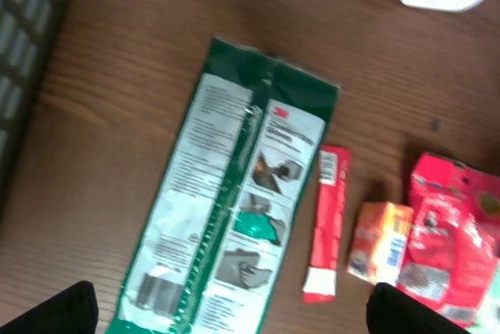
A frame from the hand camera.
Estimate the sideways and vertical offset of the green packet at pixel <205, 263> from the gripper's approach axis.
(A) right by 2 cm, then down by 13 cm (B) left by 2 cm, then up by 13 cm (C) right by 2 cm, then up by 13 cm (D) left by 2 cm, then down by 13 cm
D
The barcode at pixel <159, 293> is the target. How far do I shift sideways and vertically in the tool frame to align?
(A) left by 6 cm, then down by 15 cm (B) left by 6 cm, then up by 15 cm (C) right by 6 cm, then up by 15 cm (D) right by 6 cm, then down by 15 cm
A
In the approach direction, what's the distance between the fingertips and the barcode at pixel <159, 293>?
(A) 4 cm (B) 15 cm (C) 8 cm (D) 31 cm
B
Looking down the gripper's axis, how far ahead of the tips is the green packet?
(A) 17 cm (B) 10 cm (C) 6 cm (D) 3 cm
A
